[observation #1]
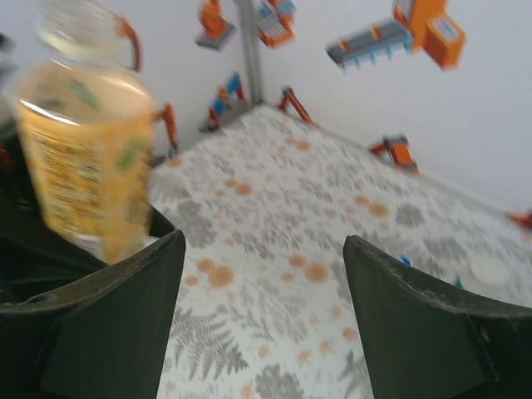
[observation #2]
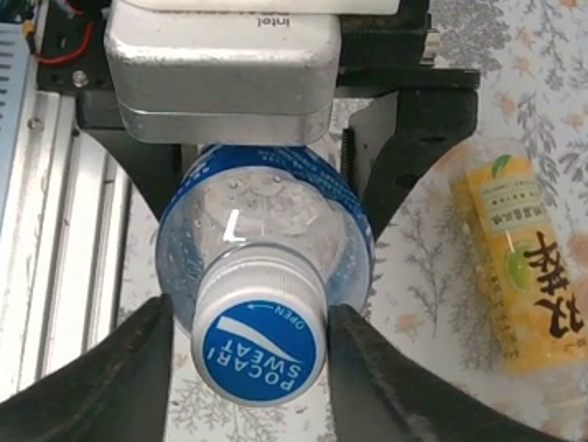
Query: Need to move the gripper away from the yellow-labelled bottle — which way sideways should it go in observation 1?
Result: right
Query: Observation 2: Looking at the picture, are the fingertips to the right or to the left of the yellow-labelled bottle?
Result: left
